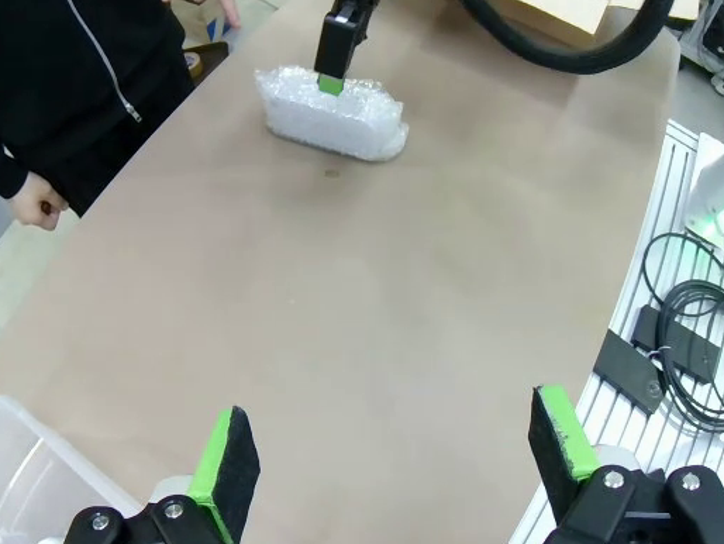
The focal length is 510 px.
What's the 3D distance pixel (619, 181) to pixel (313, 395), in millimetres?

I get 452 millimetres.

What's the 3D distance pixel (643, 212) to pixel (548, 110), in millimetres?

I get 183 millimetres.

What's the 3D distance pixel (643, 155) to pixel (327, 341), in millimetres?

I get 479 millimetres.

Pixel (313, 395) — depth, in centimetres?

It's about 48.7 centimetres away.

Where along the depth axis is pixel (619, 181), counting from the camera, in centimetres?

Maybe 58.4 centimetres.

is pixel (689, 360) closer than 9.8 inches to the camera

no

